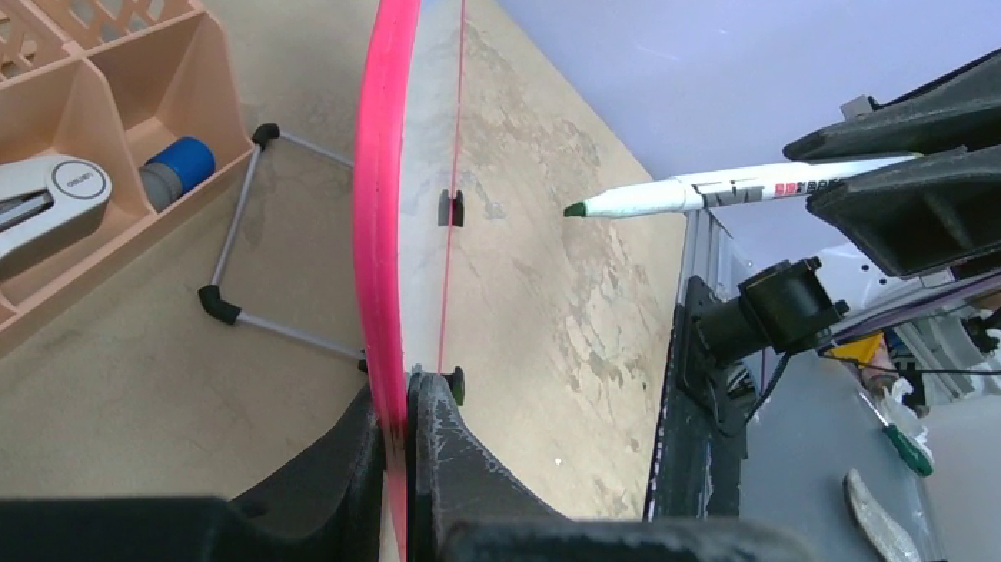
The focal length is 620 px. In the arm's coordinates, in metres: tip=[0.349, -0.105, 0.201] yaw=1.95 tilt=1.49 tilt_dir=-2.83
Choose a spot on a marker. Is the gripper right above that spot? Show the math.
Marker: pixel (780, 180)
Where the gripper would land: (173, 550)
Error right in the image ≈ 0.075 m
Error up in the image ≈ 0.057 m
Image right, in the arm's axes = (cos(yaw), sin(yaw)) = (cos(1.95), sin(1.95)) = (-0.370, 0.929)
Image up, in the arm's axes = (-sin(yaw), cos(yaw)) = (-0.929, -0.370)
Move = error right · image right + error up · image up = 0.075 · (-0.370, 0.929) + 0.057 · (-0.929, -0.370) = (-0.081, 0.049) m
New position = tip + move = (0.349, -0.105) + (-0.081, 0.049) = (0.268, -0.056) m
Distance to move = √((-0.081)² + 0.049²) = 0.095 m
Lined up (within 0.02 m)? 0.095 ≥ 0.02, so no
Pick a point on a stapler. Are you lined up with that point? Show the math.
Stapler: pixel (30, 202)
Where the gripper would land: (173, 550)
Error right in the image ≈ -0.104 m
Error up in the image ≈ 0.112 m
Image right, in the arm's axes = (cos(yaw), sin(yaw)) = (cos(1.95), sin(1.95)) = (-0.370, 0.929)
Image up, in the arm's axes = (-sin(yaw), cos(yaw)) = (-0.929, -0.370)
Move = error right · image right + error up · image up = -0.104 · (-0.370, 0.929) + 0.112 · (-0.929, -0.370) = (-0.066, -0.138) m
New position = tip + move = (0.349, -0.105) + (-0.066, -0.138) = (0.283, -0.243) m
Distance to move = √((-0.066)² + (-0.138)²) = 0.153 m
Lined up (within 0.02 m)? 0.153 ≥ 0.02, so no
